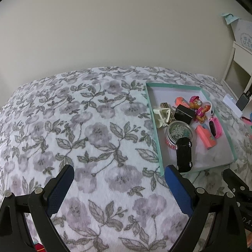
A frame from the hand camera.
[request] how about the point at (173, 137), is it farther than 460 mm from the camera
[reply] no
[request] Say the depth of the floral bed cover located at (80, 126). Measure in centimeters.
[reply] 31.0 cm
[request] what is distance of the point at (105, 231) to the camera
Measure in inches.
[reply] 6.1 in
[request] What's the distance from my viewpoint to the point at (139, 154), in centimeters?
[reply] 25.8 cm
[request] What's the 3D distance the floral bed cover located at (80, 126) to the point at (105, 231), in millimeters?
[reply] 266 mm
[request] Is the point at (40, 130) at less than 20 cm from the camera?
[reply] no
